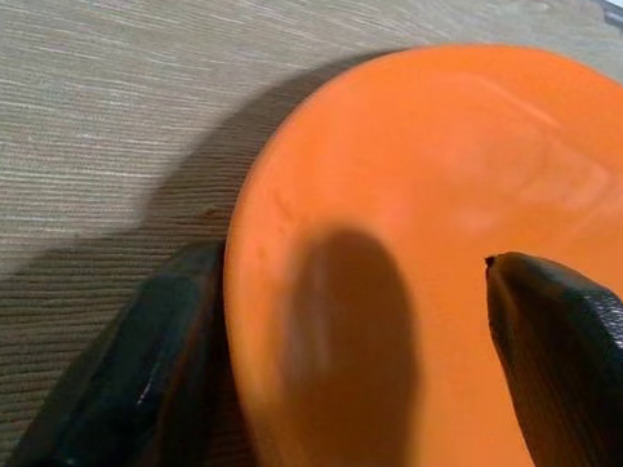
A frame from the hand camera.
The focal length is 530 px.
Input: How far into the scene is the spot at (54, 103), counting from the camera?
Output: 10.7 centimetres from the camera.
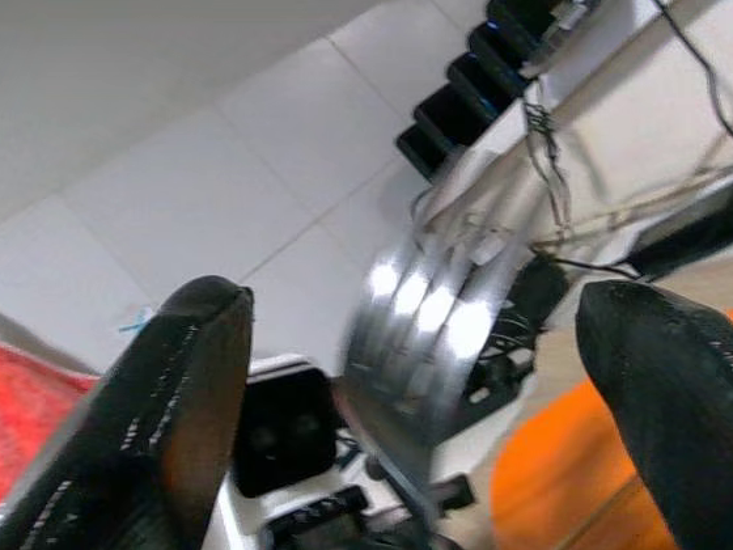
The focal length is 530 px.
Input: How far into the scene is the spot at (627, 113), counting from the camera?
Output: 53.7 centimetres from the camera.
